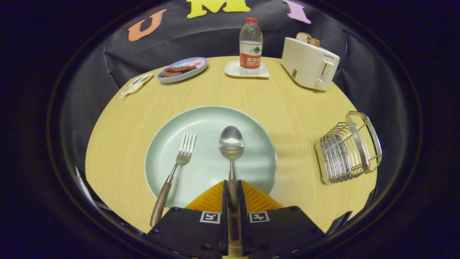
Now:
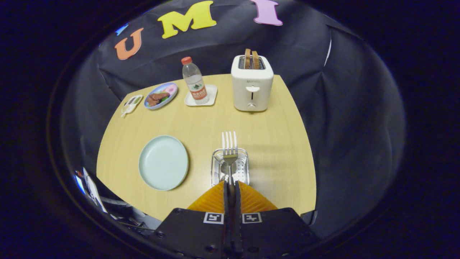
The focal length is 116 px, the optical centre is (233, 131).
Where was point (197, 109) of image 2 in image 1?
[247, 81]
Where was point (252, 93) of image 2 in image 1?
[324, 68]
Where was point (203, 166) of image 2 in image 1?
[294, 157]
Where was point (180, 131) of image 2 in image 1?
[232, 104]
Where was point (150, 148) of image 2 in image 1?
[171, 133]
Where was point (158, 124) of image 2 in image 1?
[183, 98]
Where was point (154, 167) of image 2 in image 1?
[182, 173]
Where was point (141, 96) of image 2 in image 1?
[150, 74]
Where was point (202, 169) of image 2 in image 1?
[294, 163]
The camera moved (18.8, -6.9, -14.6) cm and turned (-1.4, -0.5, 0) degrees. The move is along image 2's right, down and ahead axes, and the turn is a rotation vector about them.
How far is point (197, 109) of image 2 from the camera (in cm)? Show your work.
Match in image 1: (247, 81)
Lens distortion: too large to triangulate
Depth ~ 44.1 cm
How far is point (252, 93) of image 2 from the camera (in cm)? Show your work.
Match in image 1: (324, 68)
Lens distortion: too large to triangulate
Depth ~ 32.3 cm
